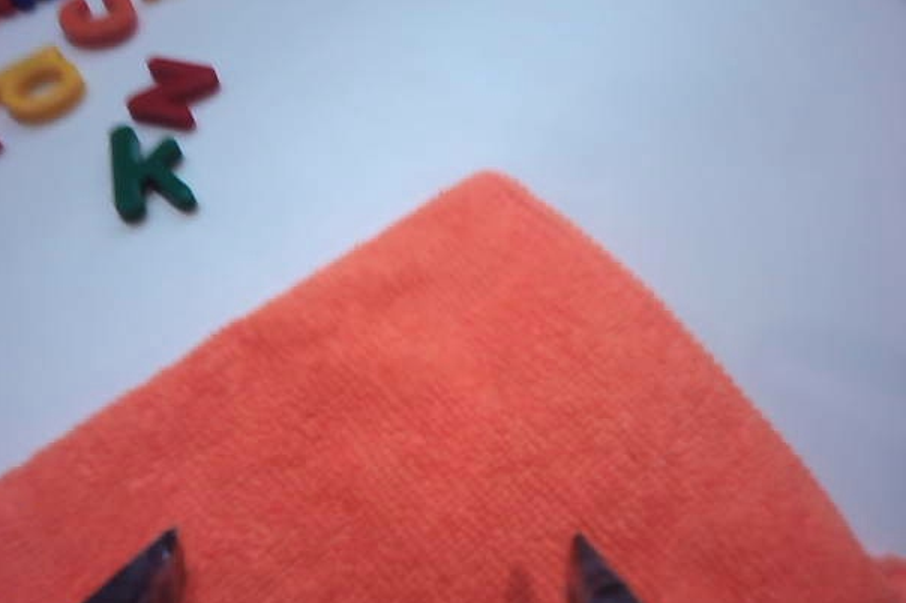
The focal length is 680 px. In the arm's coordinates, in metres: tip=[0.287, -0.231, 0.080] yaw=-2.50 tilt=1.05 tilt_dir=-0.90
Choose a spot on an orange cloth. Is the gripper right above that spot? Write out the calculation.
Orange cloth: at (377, 462)
Going straight down, the gripper lands at: (394, 596)
Error right in the picture ≈ -0.004 m
Error up in the picture ≈ 0.024 m
Picture right, in the arm's axes = (cos(yaw), sin(yaw)) = (cos(-2.50), sin(-2.50)) = (-0.801, -0.598)
Picture up, in the arm's axes = (-sin(yaw), cos(yaw)) = (0.598, -0.801)
Move = error right × picture right + error up × picture up = -0.004 × (-0.801, -0.598) + 0.024 × (0.598, -0.801) = (0.018, -0.017) m
New position = tip + move = (0.287, -0.231) + (0.018, -0.017) = (0.305, -0.248) m
Distance to move = √(0.018² + (-0.017)²) = 0.025 m
Lined up (within 0.02 m)? 0.025 ≥ 0.02, so no
